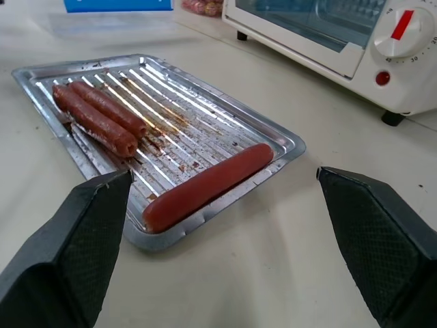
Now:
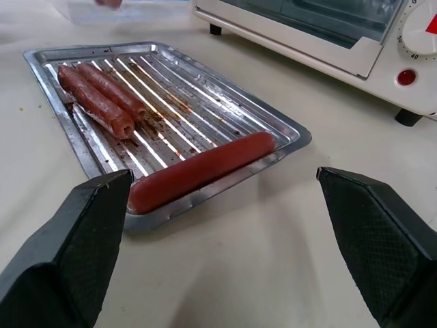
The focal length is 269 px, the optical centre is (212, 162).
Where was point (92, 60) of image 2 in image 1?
[82, 76]
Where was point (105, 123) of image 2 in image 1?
[108, 142]
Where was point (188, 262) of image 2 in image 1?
[206, 276]
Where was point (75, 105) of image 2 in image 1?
[73, 125]
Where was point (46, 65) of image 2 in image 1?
[37, 84]
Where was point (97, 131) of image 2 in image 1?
[99, 151]
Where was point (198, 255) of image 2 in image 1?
[214, 268]
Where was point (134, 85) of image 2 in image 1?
[129, 101]
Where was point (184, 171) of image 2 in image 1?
[194, 188]
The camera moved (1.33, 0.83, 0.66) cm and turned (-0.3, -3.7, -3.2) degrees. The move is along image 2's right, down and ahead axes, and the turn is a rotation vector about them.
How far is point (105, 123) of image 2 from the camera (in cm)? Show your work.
Same point in image 1: (108, 142)
Lens distortion: small
Without the rotation = (108, 142) rotated by (0.3, 3.7, 3.2) degrees = (129, 136)
Disparity in x = 129 − 105 = 24 px
Pixels from centre = 129 − 212 = -83 px
Depth = (focal length × move right − pixels from centre × move ahead) / disparity = (269 × 1.33 − (-83) × 0.66) / 24 = (357.77 − (-54.78)) / 24 = 412.55 / 24 = 17.2 cm
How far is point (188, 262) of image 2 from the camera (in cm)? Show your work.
Same point in image 1: (206, 276)
Lens distortion: small
Without the rotation = (206, 276) rotated by (0.3, 3.7, 3.2) degrees = (217, 274)
Disparity in x = 217 − 188 = 29 px
Pixels from centre = 217 − 212 = 5 px
Depth = (focal length × move right − pixels from centre × move ahead) / disparity = (269 × 1.33 − 5 × 0.66) / 29 = (357.77 − 3.3) / 29 = 354.47 / 29 = 12.2 cm
